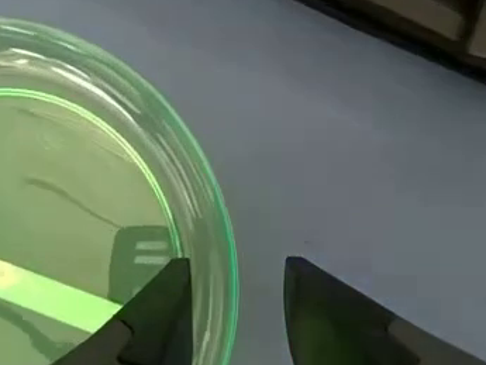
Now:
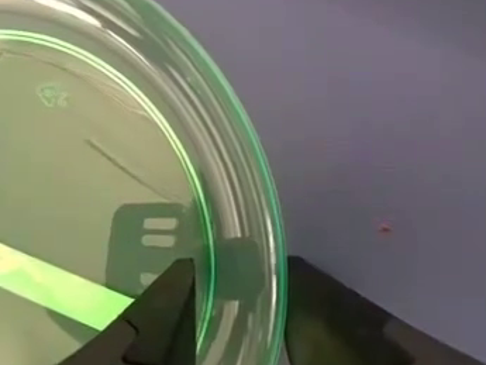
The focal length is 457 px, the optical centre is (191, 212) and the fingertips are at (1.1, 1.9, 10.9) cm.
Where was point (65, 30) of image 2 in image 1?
[65, 90]
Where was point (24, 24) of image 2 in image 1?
[35, 85]
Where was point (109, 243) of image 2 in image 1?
[110, 261]
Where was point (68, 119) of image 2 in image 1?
[62, 159]
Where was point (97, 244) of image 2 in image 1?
[98, 262]
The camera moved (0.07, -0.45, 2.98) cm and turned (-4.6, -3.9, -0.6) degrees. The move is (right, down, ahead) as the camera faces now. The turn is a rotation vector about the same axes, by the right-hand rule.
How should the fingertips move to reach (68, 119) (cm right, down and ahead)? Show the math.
Same point in image 1: (62, 159)
Lens distortion: small
Corrected for the turn = (62, 159) rotated by (4.6, 3.9, 0.6) degrees = (94, 121)
Shift in x = 94 − 68 = 26 px
Pixels from centre = 94 − 191 = -97 px
Depth = (focal length × move right − pixels from centre × move ahead) / shift = (457 × 0.07 − (-97) × 2.98) / 26 = (31.99 − (-289.06)) / 26 = 321.05 / 26 = 12.3 cm
Right of the camera = (x − centre x) × depth / focal length = (68 − 191) × 12.3 / 457 = -3.3 cm
Down from the camera = (y − centre y) × depth / focal length = (119 − 212) × 12.3 / 457 = -2.5 cm
From the fingertips = (right, down, depth) − fingertips = (-3.3, -2.5, 12.3) − (1.1, 1.9, 10.9) = (-4.4, -4.4, 1.4) cm
Between the fingers? no
